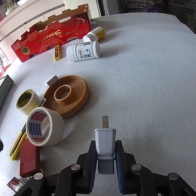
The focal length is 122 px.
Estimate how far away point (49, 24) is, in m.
0.261
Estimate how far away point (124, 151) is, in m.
0.140
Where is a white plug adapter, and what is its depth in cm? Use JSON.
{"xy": [105, 141], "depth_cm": 9.3}
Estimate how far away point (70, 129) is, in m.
0.169
